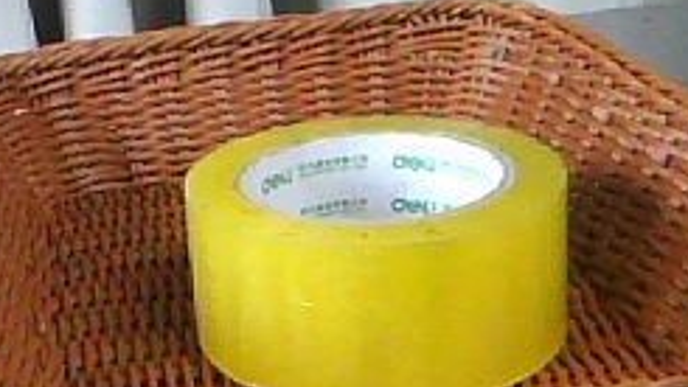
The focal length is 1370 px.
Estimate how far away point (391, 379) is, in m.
0.36
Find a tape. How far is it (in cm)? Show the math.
Position in the image: (374, 253)
Edges: (192, 262), (563, 262)
Size in pixels = 563 - 192 = 371 px
Actual size ≈ 10.3 cm
Depth = focal length · actual size / size in pixels = 1370 · 10.3 / 371 = 38.0 cm
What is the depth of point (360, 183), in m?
0.45
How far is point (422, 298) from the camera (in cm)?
35.6
